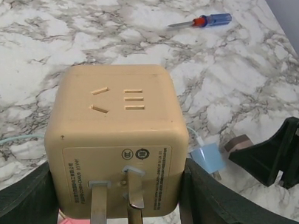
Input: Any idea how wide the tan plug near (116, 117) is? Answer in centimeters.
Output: 5.5 centimeters
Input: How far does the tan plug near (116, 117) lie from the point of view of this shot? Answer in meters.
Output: 0.112 meters
